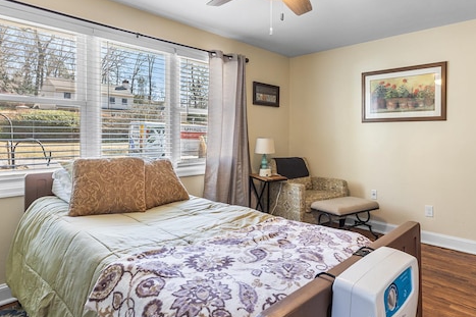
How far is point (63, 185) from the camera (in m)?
2.178
